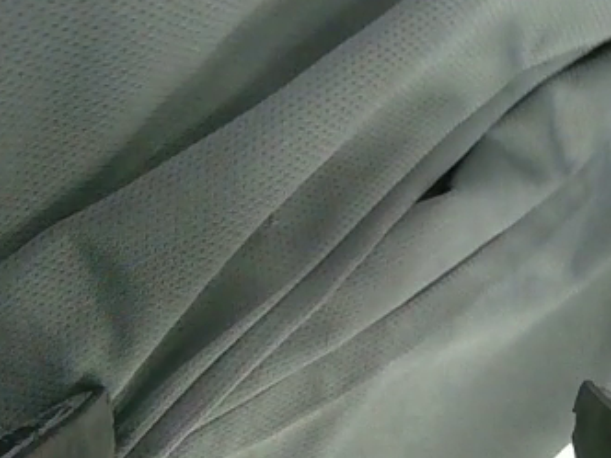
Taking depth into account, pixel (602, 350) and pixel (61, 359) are 7.3 inches apart.
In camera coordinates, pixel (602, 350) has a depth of 10.1 inches.
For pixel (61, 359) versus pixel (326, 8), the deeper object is pixel (326, 8).
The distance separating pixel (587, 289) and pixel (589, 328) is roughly 0.6 inches.
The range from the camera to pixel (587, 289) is 9.6 inches.
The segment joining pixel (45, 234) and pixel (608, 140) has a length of 6.2 inches.
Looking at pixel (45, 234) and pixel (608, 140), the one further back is pixel (608, 140).
